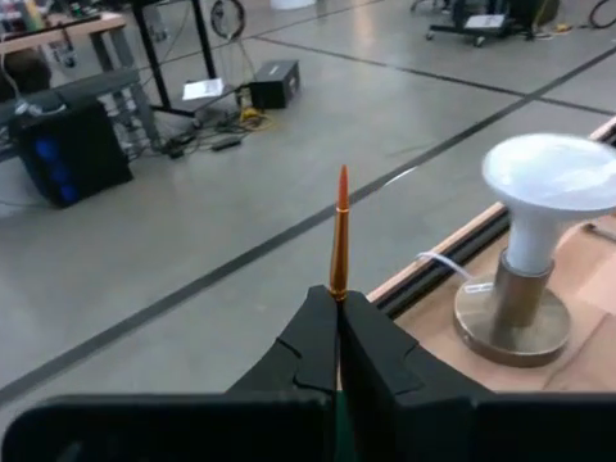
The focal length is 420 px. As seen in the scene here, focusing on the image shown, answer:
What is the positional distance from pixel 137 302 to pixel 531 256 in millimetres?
1624

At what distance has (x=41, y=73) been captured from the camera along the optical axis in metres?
2.34

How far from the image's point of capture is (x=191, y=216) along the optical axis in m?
2.12

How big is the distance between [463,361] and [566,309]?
0.347 ft

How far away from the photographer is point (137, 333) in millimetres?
1544

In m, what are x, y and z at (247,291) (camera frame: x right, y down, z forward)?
(-0.244, 0.242, 1.647)

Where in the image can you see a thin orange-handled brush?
(340, 238)

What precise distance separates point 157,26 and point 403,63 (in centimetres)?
313.1

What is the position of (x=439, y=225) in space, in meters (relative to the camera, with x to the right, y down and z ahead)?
(0.574, -0.025, 1.839)

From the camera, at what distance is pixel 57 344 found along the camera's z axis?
1541 mm

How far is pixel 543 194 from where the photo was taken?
26.7 cm

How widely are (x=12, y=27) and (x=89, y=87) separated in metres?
0.47

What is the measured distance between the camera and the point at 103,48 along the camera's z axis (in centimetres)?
261.2

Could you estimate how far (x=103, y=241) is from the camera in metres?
2.03

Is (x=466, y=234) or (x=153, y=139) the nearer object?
(x=466, y=234)

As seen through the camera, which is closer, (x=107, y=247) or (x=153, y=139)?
(x=107, y=247)

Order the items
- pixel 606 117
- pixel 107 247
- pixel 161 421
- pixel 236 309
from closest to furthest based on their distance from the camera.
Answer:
1. pixel 161 421
2. pixel 236 309
3. pixel 107 247
4. pixel 606 117

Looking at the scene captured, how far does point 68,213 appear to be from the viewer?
89.41 inches
